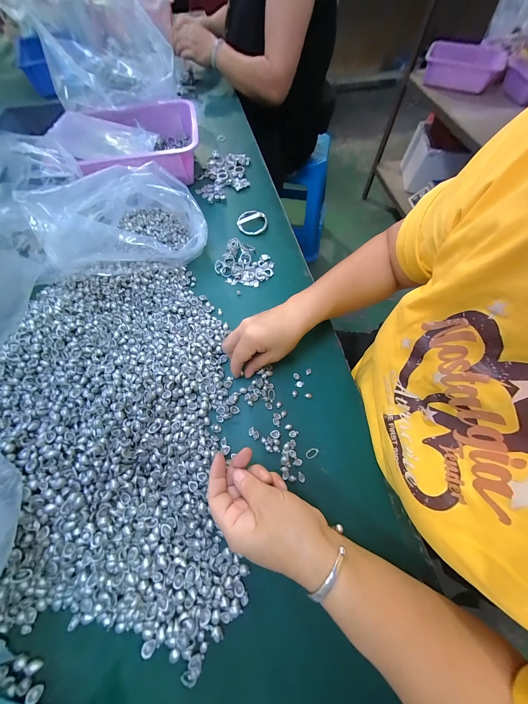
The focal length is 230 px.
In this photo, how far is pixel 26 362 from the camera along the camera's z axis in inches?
12.23

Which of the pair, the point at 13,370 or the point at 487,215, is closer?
the point at 487,215

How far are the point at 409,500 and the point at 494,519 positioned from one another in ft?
0.222

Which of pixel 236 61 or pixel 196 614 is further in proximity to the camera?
pixel 236 61

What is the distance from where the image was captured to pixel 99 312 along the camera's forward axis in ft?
1.214

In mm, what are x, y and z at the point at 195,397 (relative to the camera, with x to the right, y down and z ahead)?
(-96, 63, 321)

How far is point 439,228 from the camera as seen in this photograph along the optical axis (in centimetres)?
22.1

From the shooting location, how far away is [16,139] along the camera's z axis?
387mm

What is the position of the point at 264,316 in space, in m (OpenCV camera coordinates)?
(0.001, -0.046, 0.294)

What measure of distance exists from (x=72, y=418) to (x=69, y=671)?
234mm

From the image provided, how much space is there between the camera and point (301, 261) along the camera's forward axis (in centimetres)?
42.0

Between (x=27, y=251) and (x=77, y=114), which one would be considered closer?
(x=27, y=251)

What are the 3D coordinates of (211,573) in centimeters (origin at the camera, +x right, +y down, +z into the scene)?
(-5.5, 23.1, 24.0)

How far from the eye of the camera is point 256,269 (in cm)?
41.3

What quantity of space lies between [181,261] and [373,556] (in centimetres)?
47.3

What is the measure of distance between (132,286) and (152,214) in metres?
0.155

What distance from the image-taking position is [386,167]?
4.236 ft

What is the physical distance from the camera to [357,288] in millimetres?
325

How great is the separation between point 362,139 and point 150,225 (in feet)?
7.029

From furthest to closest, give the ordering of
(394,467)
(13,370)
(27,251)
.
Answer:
1. (27,251)
2. (13,370)
3. (394,467)

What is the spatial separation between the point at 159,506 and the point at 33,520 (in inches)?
4.74

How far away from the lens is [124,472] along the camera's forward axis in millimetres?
267

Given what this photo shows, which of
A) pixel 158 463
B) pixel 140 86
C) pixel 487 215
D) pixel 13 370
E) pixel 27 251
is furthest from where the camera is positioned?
pixel 140 86
